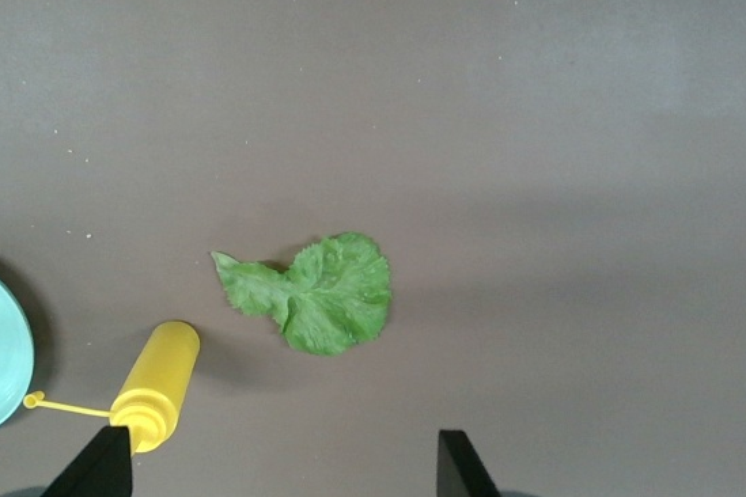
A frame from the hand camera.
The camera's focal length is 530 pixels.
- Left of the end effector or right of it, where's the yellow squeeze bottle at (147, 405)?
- Left
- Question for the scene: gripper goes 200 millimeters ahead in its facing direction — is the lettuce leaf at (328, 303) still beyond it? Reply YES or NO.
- YES
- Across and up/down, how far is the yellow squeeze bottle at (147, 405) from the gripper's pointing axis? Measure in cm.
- 11.2 centimeters left, 7.4 centimeters down
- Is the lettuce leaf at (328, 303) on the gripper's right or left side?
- Right
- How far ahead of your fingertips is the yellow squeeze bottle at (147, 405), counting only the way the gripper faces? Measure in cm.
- Approx. 20.1 centimeters
